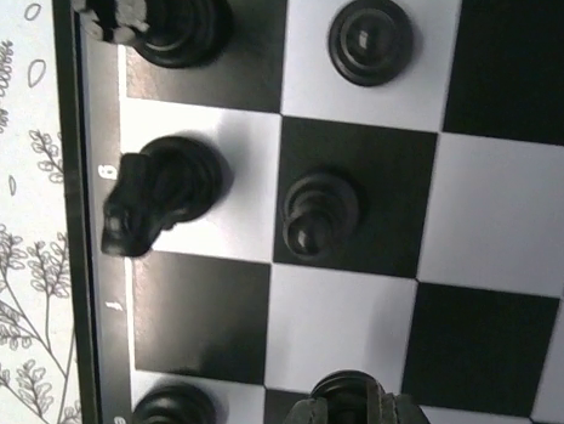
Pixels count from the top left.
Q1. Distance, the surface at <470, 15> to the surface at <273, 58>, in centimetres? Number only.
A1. 3.8

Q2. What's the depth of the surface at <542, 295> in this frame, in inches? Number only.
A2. 4.1

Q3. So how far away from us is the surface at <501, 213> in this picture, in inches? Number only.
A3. 4.0

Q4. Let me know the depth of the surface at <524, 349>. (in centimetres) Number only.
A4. 10.8

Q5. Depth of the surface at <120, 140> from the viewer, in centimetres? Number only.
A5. 11.3

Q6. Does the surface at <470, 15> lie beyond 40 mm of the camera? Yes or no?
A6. yes

